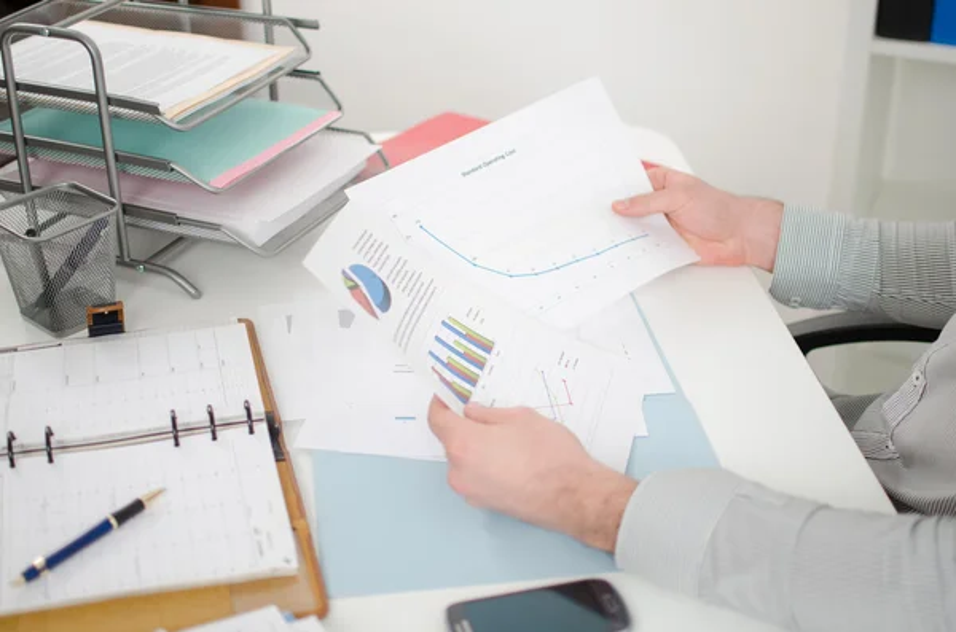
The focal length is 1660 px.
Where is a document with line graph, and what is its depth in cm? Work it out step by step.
Position in the image: (536, 207)
Opposite edges: (351, 188), (695, 255)
Size in pixels = √((695 - 351)² + (255 - 188)²) = 350 px
Physical size ≈ 30.3 cm
Depth = focal length × physical size / size in pixels = 1660 × 30.3 / 350 = 143.7 cm
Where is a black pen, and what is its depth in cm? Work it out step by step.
Position in the image: (86, 538)
Opposite edges: (15, 583), (163, 491)
Size in pixels = √((163 - 15)² + (583 - 491)²) = 174 px
Physical size ≈ 12.2 cm
Depth = focal length × physical size / size in pixels = 1660 × 12.2 / 174 = 116.4 cm
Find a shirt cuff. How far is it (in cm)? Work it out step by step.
Position in the image: (673, 526)
Opposite edges: (641, 573), (711, 470)
Size in pixels = √((711 - 641)² + (573 - 470)²) = 125 px
Physical size ≈ 8.9 cm
Depth = focal length × physical size / size in pixels = 1660 × 8.9 / 125 = 118.2 cm
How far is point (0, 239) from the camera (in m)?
1.382
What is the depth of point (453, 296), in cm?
136.9
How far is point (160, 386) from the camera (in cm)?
132.3
